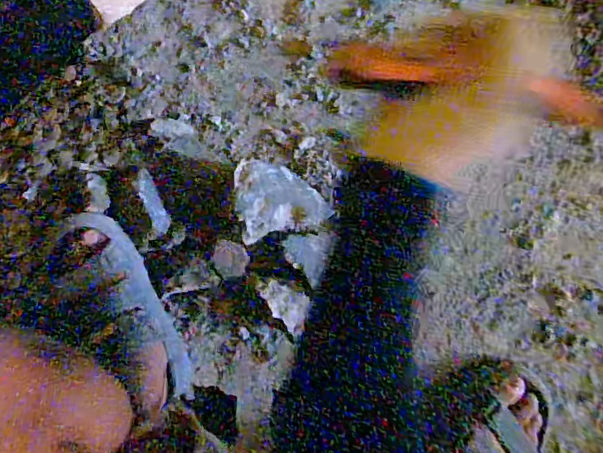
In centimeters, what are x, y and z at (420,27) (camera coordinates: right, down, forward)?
(13.2, -23.2, 59.4)

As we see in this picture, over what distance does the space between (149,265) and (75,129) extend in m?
0.188

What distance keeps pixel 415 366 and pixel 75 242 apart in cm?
41.4

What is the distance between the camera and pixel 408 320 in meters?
0.651

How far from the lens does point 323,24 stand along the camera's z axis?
57.6cm

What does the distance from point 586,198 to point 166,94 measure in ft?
1.640

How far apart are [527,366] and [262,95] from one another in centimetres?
44.4

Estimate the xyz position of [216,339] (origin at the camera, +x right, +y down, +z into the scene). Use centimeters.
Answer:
(-11.2, 13.9, 64.3)

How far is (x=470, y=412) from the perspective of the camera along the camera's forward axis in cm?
64.1

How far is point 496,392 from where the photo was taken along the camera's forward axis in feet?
2.146

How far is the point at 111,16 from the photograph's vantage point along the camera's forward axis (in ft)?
1.441

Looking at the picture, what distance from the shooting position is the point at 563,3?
576 mm

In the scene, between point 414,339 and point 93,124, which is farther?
point 414,339

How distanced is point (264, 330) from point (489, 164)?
12.94 inches

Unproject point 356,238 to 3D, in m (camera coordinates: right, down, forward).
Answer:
(0.059, 0.011, 0.636)

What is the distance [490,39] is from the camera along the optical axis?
602 millimetres

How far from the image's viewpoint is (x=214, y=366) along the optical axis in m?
0.652

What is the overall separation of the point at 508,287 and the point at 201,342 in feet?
1.226

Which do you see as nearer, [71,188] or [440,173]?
[71,188]

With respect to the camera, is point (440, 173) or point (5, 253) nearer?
point (5, 253)

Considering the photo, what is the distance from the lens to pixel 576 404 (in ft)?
2.301
